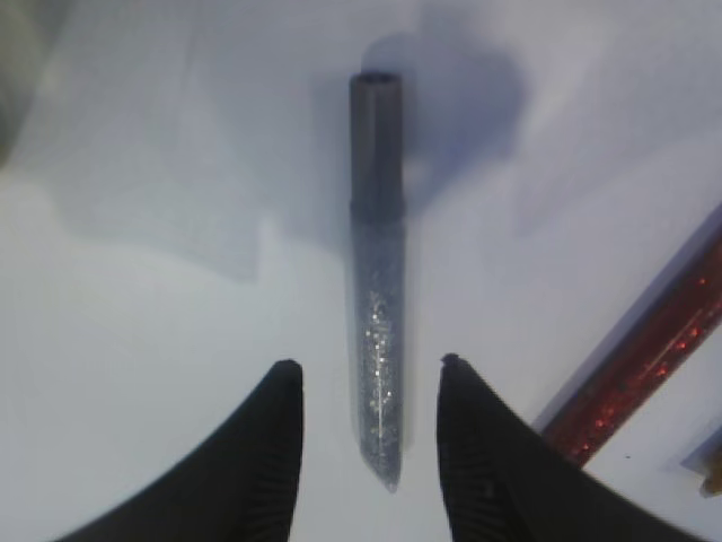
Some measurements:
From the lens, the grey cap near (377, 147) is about 5.2 in away.
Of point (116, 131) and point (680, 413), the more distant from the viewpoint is point (680, 413).
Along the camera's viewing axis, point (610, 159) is 5.6 in out.
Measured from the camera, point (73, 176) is 5.7 in away.
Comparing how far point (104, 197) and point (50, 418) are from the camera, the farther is point (50, 418).
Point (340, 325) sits 6.7 in from the camera.
